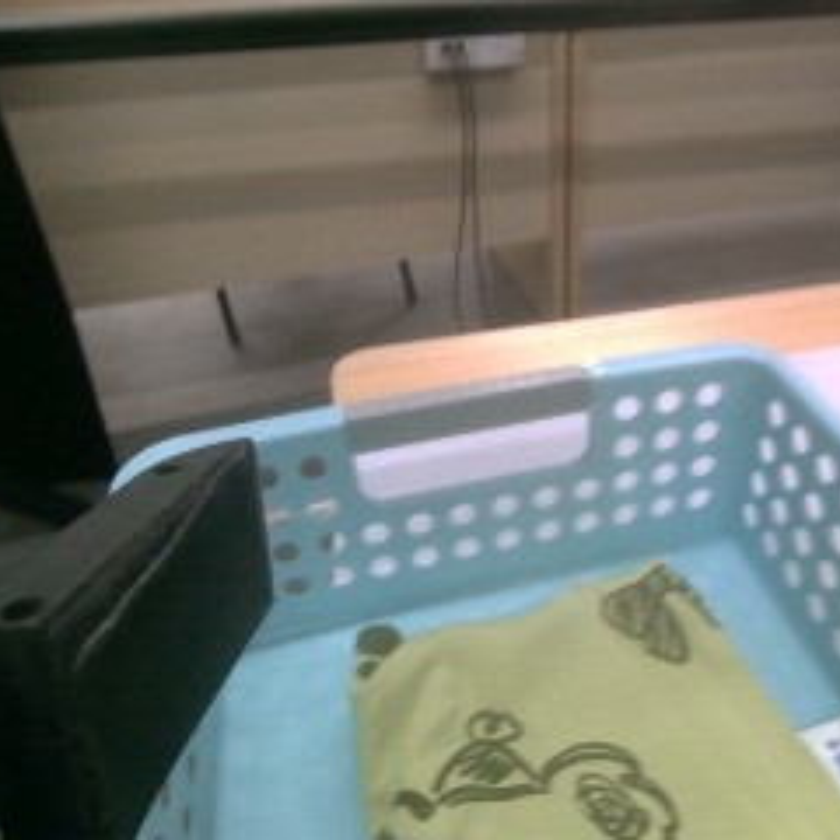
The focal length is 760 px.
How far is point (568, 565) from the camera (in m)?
0.285
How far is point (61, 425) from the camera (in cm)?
105.7
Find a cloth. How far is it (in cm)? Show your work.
Position in the image: (579, 722)
Edge pixels: (355, 701), (771, 701)
Span in pixels = 771 - 355 = 416 px
Actual span ≈ 12.0 cm
Distance = focal length * actual span / span in pixels = 760 * 12.0 / 416 = 21.9 cm
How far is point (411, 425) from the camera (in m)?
0.240
